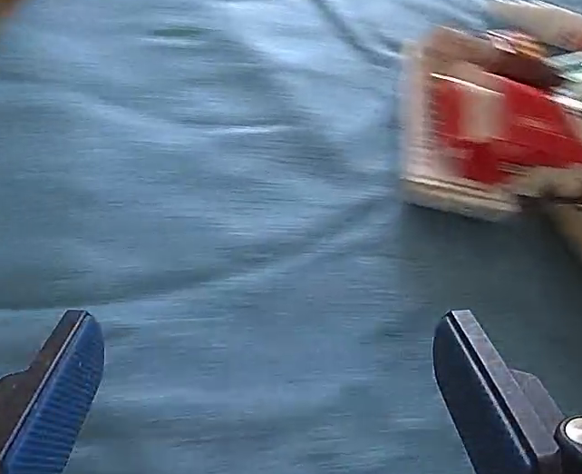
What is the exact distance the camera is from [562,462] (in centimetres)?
7.2

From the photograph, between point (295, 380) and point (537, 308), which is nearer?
point (295, 380)

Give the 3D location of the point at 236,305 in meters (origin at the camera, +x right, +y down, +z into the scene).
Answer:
(-0.019, 0.024, 0.197)

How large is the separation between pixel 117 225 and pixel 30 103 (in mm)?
78

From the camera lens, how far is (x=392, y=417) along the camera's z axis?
0.185m

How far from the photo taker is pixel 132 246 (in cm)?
19.9

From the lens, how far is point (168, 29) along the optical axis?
27.8 cm

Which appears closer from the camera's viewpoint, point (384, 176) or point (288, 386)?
point (288, 386)

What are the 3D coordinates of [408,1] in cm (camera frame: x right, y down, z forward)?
(8.3, -16.1, 35.5)

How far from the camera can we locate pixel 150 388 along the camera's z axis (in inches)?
6.76

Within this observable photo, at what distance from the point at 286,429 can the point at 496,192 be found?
5.45 inches

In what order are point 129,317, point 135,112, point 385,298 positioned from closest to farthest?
point 129,317
point 385,298
point 135,112

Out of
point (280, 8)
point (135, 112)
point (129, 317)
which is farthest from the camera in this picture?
point (280, 8)

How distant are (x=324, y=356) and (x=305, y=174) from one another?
0.084m

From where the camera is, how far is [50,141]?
0.710 feet

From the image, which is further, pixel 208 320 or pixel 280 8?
pixel 280 8

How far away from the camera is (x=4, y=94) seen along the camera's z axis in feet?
0.738

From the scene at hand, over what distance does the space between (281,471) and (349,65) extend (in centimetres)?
21.4

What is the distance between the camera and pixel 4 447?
2.79 inches

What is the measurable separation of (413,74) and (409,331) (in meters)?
0.141

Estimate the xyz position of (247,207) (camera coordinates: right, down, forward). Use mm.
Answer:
(-18, -12, 222)

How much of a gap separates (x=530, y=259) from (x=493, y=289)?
0.031 meters

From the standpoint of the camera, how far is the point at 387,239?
23.0 centimetres
